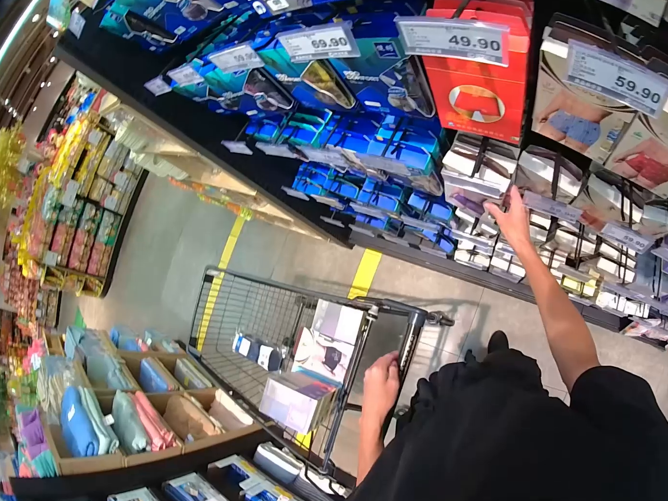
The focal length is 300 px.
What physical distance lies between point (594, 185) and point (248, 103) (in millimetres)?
736

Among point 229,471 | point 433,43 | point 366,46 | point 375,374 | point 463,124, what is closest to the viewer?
point 433,43

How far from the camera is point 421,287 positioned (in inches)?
57.80

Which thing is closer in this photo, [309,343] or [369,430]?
[369,430]

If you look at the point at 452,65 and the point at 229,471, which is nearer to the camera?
the point at 452,65

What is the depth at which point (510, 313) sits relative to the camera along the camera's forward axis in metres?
1.232

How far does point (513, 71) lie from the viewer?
254 mm

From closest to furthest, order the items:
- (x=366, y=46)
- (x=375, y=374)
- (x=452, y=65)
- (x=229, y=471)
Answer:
(x=452, y=65) < (x=366, y=46) < (x=375, y=374) < (x=229, y=471)

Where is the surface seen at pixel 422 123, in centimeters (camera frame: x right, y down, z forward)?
(17.4, -26.6, 55.7)

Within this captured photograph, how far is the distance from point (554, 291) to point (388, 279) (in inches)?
46.95

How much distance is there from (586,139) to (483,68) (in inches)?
7.66

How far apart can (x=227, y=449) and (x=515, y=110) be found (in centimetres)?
170.5

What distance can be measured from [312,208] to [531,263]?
0.914 m

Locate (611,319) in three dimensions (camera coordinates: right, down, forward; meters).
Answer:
(1.281, 0.309, 0.903)

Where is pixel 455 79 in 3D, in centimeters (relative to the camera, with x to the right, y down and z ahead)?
(15.0, -22.9, 32.0)

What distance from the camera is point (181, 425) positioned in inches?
48.85

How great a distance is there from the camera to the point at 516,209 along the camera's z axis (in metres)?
0.475

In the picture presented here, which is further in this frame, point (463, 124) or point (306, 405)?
point (306, 405)

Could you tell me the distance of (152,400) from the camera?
4.186 feet

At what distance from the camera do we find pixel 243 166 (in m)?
1.102

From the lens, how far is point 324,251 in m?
1.751

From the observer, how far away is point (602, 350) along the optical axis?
960mm

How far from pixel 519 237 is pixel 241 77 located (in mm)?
602
